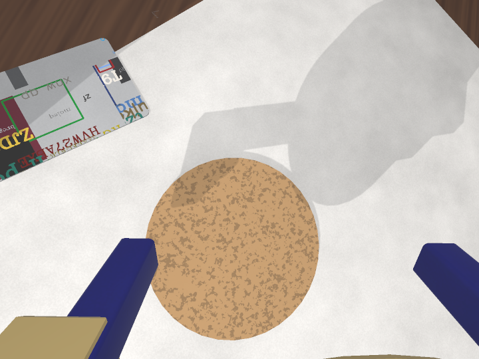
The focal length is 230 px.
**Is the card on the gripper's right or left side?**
Left

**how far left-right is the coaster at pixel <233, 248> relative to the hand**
0.9 inches left

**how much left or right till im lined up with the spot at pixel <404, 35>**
4.3 inches right

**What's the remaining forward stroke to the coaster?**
1.0 inches

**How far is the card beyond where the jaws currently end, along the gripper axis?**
2.3 inches

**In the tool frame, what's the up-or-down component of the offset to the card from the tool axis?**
2.0 inches up

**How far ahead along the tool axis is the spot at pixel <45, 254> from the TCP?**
0.5 inches

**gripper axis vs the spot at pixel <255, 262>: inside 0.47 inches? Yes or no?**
No

